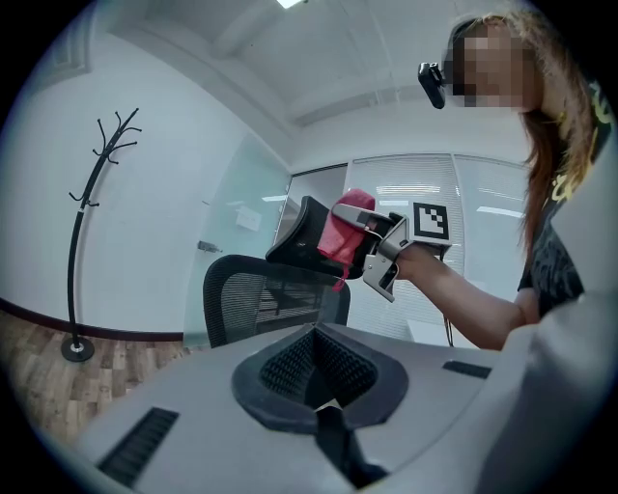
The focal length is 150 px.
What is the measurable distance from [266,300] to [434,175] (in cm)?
168.2

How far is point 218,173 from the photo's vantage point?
123.1 centimetres

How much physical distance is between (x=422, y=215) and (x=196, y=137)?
1.787m

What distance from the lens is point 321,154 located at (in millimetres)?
1824

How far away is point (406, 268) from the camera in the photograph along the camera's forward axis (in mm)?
192

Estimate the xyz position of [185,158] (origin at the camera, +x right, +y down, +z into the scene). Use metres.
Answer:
(-1.130, -0.808, 0.949)

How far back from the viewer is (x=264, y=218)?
1744mm

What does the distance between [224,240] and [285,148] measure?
5.621 feet

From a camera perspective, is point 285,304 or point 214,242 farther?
point 214,242

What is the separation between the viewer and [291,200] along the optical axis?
1.994 metres

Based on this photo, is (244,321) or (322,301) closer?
(244,321)

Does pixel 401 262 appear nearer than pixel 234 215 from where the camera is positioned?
Yes

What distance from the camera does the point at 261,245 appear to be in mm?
1739

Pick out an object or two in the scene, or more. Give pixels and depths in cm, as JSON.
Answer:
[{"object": "red cloth", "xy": [347, 227], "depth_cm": 23.8}, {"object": "backrest", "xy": [260, 299], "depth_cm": 31.5}]

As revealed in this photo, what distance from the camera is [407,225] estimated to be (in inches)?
6.93

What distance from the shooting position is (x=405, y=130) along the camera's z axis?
1.272 meters

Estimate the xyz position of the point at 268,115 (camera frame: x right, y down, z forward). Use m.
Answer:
(-0.637, -2.005, 1.699)

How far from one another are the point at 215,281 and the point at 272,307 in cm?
15.5
